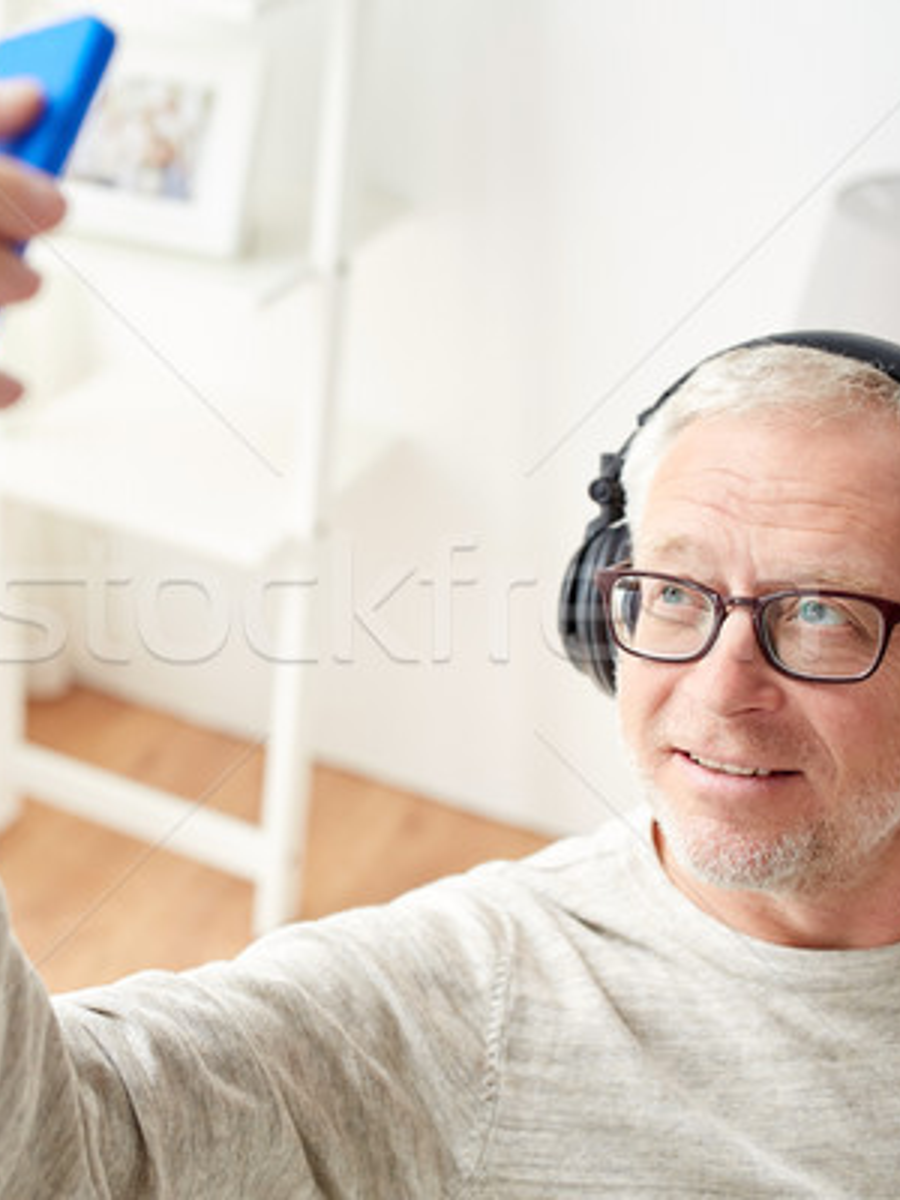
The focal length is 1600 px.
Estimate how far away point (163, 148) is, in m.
1.593
